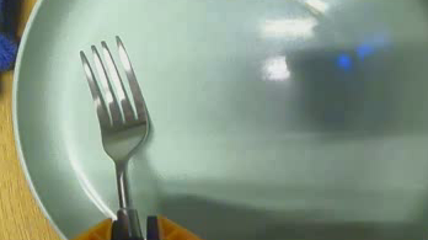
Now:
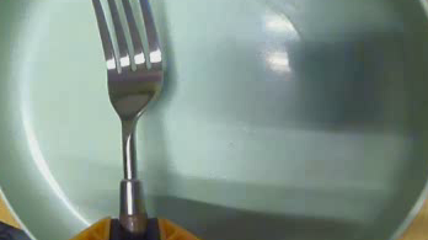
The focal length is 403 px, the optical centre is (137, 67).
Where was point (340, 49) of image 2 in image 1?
[379, 53]
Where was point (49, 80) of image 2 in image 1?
[92, 111]
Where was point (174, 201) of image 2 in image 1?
[239, 217]
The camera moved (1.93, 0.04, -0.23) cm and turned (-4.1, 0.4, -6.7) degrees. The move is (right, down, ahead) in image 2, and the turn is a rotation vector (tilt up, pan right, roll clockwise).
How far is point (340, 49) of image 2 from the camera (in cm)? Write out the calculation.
Same point in image 1: (379, 53)
Lens distortion: too large to triangulate
Depth ≈ 13.9 cm
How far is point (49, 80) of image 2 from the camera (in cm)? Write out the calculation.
Same point in image 1: (92, 111)
Lens distortion: too large to triangulate
Depth ≈ 20.2 cm
